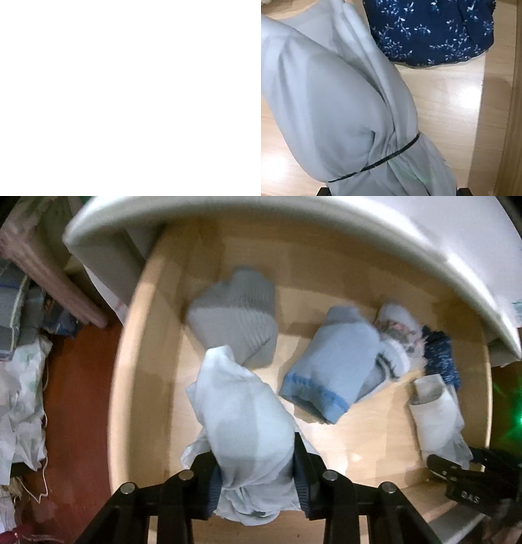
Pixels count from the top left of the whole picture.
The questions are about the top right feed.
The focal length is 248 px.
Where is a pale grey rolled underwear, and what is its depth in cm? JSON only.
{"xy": [331, 83], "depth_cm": 9.0}
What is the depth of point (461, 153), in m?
0.143
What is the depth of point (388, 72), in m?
0.103
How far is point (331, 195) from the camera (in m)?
0.103
